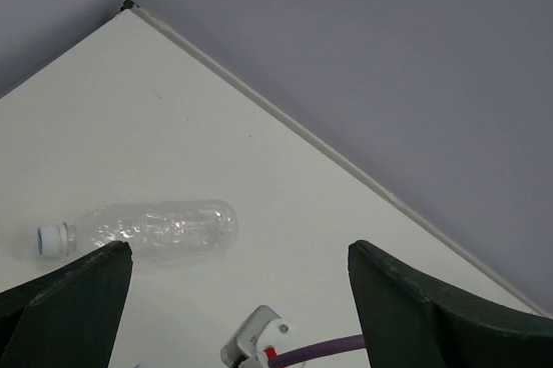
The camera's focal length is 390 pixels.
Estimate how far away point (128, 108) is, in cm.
53.3
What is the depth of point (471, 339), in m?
0.069
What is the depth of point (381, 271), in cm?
11.5
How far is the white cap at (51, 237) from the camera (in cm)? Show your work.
Physical size ≈ 2.8 cm
Edges: (50, 225), (53, 256)
Apparent size = √((53 - 50)² + (256 - 225)²) = 31 px
Distance from the camera = focal length × physical size / apparent size = 390 × 2.8 / 31 = 35.2 cm
